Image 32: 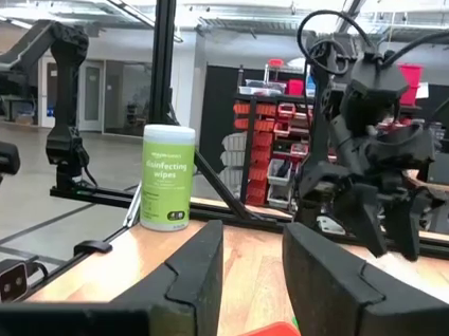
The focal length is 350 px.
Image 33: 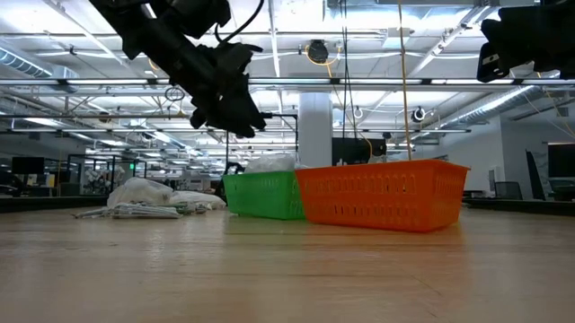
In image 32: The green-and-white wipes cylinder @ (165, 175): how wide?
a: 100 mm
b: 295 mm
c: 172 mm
a

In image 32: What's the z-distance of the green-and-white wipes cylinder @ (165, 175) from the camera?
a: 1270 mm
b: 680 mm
b

